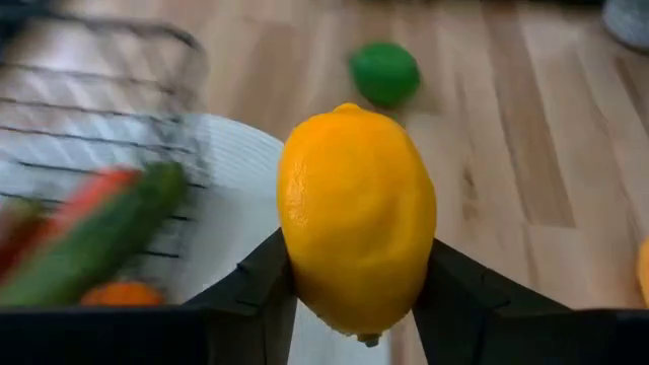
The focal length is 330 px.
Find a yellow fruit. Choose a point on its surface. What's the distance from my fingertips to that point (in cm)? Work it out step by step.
Where the fingertips would meet: at (357, 242), depth ≈ 11.0 cm
Yellow fruit: at (357, 192), depth ≈ 7.7 cm
Forward = object depth − fingertip depth = 7.7 − 11.0 = -3.3 cm
Right of the fingertips ≈ -0.3 cm
Down from the fingertips ≈ -1.7 cm
Total distance = √(forward² + right² + down²) = √((-3.3)² + (-0.3)² + (-1.7)²) = 3.7 cm
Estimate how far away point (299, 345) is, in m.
0.21
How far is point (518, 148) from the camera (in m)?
0.29
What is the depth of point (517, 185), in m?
0.27
